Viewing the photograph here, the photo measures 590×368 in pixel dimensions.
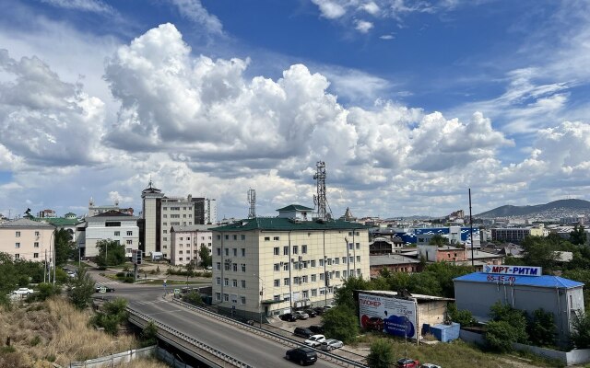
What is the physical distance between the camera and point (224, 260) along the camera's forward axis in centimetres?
7062

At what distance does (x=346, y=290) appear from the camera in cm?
6166

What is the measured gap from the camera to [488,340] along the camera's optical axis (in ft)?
160

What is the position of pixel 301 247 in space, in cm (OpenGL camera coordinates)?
(113, -1050, -7194)

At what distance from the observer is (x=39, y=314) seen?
62219 mm

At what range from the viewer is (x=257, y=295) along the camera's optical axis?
2527 inches

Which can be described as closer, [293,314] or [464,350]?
[464,350]

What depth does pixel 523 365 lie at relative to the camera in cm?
4350

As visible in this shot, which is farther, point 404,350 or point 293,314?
point 293,314

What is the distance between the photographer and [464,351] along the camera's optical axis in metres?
46.4

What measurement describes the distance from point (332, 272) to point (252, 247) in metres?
17.9

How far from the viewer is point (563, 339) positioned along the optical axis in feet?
162

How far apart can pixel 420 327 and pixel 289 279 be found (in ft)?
75.2

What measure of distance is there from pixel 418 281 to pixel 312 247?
1787 centimetres

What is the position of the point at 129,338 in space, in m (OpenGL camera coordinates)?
(-21.21, -19.79, -56.25)

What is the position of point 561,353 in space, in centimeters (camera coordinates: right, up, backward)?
(2713, -1729, -4462)

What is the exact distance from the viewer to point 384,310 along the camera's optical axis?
180ft

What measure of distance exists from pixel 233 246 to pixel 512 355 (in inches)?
1603

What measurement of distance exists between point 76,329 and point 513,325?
5402cm

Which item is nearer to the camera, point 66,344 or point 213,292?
point 66,344

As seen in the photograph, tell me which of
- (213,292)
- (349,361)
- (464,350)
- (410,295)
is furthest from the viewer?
(213,292)

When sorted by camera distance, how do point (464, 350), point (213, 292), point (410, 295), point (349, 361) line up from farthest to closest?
point (213, 292) → point (410, 295) → point (464, 350) → point (349, 361)

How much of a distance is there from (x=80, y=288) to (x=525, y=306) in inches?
2427
